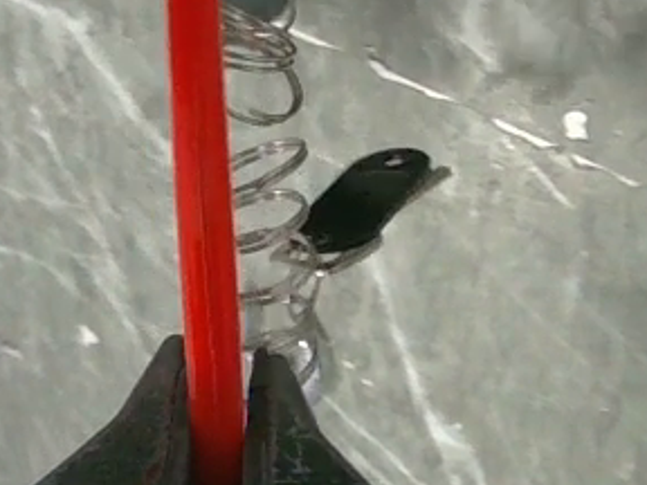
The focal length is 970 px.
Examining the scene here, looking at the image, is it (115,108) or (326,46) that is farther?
(115,108)

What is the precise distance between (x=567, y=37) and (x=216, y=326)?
0.165 metres

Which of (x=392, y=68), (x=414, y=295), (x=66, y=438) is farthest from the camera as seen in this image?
(x=66, y=438)

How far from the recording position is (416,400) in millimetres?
324

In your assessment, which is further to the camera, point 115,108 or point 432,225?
point 115,108

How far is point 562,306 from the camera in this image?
10.84 inches

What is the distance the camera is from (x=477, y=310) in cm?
29.4

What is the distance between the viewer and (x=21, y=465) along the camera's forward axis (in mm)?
531

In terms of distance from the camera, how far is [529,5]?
245mm

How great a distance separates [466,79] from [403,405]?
0.119 metres

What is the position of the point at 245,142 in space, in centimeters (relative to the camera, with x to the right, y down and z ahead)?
(-2.6, -3.3, 32.2)

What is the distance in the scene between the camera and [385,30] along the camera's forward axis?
273 mm

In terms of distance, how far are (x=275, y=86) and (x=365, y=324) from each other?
0.084 m

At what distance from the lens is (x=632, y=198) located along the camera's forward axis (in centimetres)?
24.9

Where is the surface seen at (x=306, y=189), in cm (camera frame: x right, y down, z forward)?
(-0.6, -1.7, 31.5)

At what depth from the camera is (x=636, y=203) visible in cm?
24.9

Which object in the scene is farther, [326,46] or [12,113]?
[12,113]

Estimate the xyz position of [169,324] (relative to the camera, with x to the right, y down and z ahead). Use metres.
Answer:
(-0.063, 0.033, 0.391)

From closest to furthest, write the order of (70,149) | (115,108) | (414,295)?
1. (414,295)
2. (115,108)
3. (70,149)

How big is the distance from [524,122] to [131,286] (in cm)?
19.8

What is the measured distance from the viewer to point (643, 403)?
0.272m

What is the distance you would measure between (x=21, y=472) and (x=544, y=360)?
0.354 m

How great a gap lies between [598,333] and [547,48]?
3.16 inches
